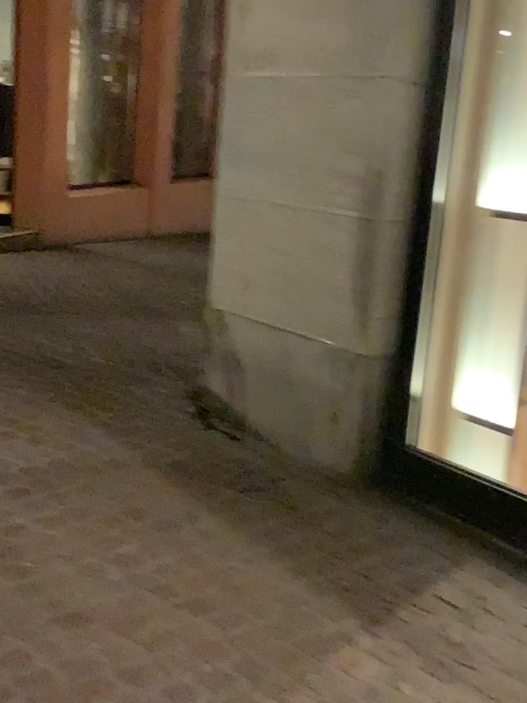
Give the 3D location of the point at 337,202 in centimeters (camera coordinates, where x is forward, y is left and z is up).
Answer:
(372, -24, 50)

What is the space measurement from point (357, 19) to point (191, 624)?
6.44 feet

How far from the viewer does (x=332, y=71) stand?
144 inches

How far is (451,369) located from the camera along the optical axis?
3858 millimetres

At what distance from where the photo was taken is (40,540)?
10.2 ft

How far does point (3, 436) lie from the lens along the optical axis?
3840 millimetres

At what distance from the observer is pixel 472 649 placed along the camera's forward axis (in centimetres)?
276

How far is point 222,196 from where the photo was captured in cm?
407

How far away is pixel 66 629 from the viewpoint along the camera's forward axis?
104 inches

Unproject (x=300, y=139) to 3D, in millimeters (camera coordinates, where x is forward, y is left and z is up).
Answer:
(3911, -129, 744)

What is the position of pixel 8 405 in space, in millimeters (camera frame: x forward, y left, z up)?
(4142, 965, -204)

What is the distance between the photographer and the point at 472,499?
344 centimetres

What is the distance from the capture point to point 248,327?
411 centimetres
